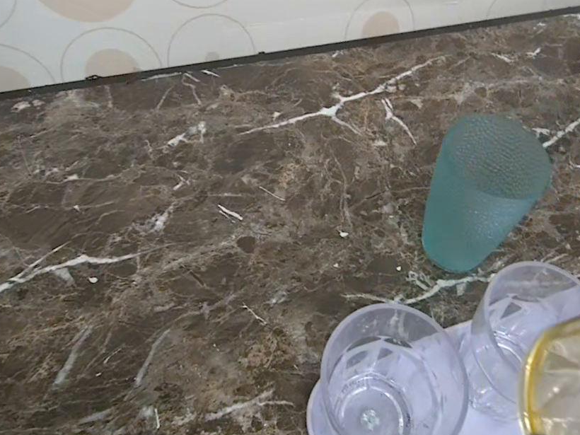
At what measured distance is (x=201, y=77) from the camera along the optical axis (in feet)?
1.77

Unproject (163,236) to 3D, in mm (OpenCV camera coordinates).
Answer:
(-105, 14, 426)

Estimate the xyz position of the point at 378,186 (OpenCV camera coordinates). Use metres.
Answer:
(0.089, -0.029, 0.459)

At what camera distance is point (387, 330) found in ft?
1.00

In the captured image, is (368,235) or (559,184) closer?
(368,235)

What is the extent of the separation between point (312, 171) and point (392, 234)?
0.10 metres

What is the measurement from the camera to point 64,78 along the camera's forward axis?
55.7 centimetres

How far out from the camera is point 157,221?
434 millimetres

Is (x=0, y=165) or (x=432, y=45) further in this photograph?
(x=432, y=45)

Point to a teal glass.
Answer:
(484, 192)

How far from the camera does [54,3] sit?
0.50 metres

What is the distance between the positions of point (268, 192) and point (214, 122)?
10.4cm

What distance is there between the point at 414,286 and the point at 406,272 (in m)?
0.01

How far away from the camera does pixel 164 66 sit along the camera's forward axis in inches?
22.79

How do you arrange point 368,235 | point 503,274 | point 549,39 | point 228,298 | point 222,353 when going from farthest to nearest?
point 549,39 > point 368,235 > point 228,298 > point 222,353 > point 503,274

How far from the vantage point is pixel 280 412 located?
0.35 m

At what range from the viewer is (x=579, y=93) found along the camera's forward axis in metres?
0.55

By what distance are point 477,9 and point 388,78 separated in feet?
0.72
